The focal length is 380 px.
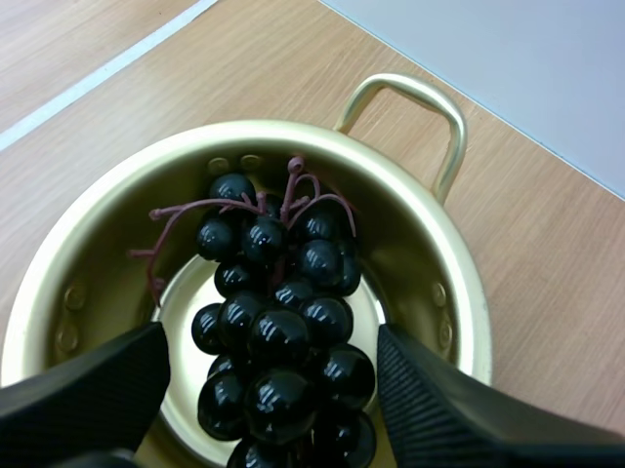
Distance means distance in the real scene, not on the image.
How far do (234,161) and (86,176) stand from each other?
0.128 metres

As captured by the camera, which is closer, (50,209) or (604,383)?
(604,383)

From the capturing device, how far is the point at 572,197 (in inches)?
8.94

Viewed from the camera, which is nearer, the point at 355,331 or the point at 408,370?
the point at 408,370

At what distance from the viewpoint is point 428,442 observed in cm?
7.5

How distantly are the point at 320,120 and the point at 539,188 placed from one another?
14.1 centimetres

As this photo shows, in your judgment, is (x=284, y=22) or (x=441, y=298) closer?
(x=441, y=298)

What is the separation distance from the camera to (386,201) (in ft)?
0.486

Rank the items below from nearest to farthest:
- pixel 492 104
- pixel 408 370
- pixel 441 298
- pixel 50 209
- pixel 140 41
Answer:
pixel 408 370, pixel 441 298, pixel 50 209, pixel 492 104, pixel 140 41

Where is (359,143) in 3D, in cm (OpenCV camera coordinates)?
(1.8, -3.7, 15.3)

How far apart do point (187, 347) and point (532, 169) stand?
8.88 inches

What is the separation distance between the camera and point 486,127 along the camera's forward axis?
0.245 m

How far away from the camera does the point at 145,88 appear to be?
256 millimetres

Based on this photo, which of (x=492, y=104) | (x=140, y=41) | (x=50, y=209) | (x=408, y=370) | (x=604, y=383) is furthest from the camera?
(x=140, y=41)

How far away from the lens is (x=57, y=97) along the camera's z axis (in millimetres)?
253

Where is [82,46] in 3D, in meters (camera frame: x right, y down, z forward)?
(-0.167, -0.137, 0.270)

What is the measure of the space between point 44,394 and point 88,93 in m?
0.249

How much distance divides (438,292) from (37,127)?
26.5 cm

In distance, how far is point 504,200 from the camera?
226 mm

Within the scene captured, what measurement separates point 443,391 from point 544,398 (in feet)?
0.504

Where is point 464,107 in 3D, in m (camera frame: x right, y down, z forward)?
(0.099, -0.086, 0.251)

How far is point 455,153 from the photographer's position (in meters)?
0.146

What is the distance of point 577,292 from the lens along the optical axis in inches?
8.09
